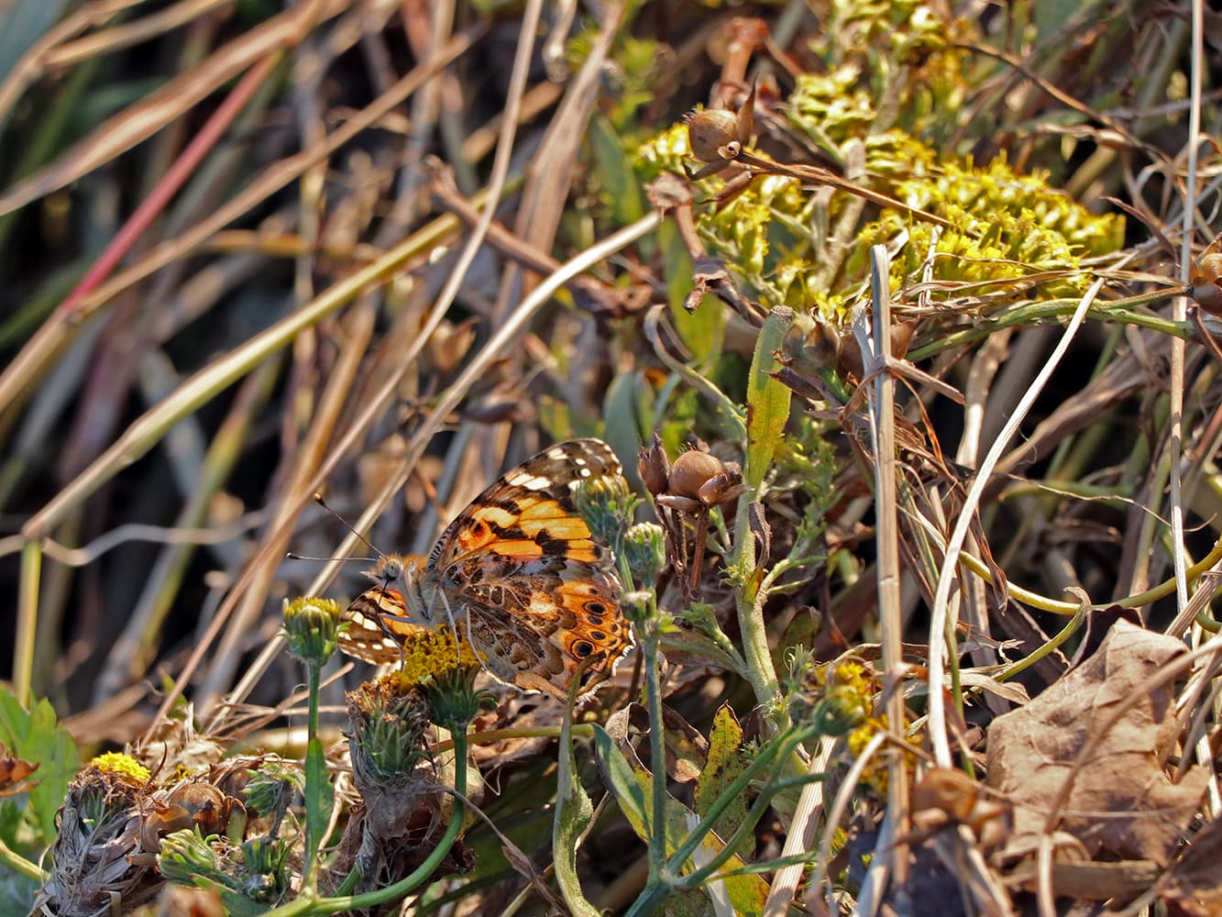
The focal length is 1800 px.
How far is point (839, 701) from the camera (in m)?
0.19
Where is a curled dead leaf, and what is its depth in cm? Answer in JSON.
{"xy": [1097, 756], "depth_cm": 20.1}
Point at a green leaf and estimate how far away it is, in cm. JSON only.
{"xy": [766, 399], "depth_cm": 23.7}
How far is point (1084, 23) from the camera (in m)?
0.30
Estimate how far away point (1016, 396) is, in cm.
27.9
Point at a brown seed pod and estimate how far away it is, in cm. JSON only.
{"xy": [1216, 280], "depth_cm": 23.1}
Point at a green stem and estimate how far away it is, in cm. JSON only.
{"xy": [1056, 311], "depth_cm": 24.0}
